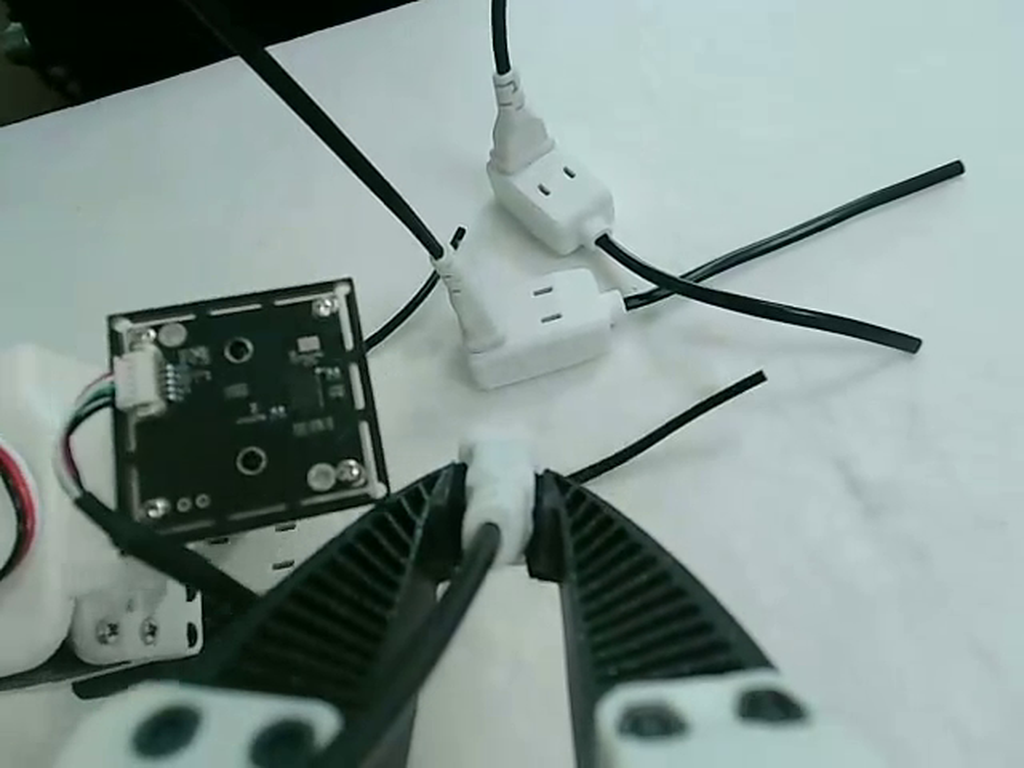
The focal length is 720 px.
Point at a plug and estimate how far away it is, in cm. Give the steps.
Location: (498, 472)
Endpoints: (466, 496), (533, 496)
Span in pixels = 533 − 466 = 67 px
Physical span ≈ 1.2 cm
Depth = focal length × physical span / span in pixels = 720 × 1.2 / 67 = 12.9 cm
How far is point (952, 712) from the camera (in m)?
0.191
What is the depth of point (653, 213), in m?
0.295
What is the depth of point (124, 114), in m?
0.395
